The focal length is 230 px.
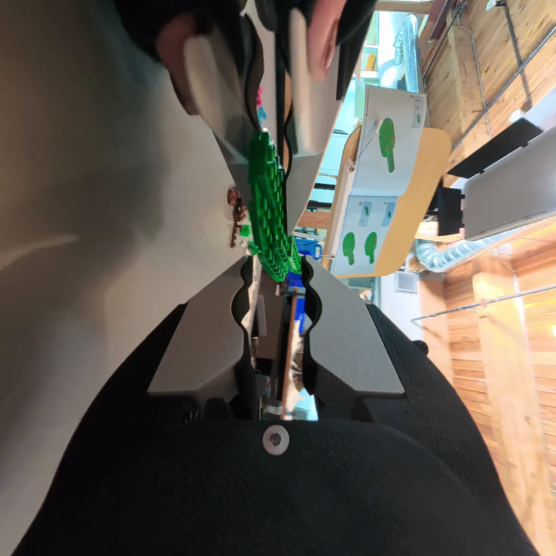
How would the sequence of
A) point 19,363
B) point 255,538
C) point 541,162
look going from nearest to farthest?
1. point 255,538
2. point 19,363
3. point 541,162

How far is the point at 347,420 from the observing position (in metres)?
0.059

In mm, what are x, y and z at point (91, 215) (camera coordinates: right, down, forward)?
(-66, -22, 83)

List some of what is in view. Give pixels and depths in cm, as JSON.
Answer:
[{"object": "instruction booklet", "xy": [376, 192], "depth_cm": 49.3}]

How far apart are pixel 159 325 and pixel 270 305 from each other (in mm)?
587

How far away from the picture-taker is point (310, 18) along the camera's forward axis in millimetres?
73

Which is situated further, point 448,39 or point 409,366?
point 448,39

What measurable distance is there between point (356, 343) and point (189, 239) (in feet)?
0.432

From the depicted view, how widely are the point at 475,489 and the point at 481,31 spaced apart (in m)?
6.284

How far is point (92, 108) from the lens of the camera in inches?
3.09

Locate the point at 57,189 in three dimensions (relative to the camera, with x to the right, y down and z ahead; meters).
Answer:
(-0.066, -0.027, 0.070)

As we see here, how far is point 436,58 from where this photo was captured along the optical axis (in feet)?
14.820

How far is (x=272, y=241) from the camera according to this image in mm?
114

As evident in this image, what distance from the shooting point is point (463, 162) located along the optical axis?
70.9cm

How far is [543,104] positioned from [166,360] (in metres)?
2.669

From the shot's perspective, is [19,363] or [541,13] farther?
[541,13]

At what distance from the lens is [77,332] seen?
8.2 centimetres

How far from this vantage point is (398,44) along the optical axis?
4618 mm
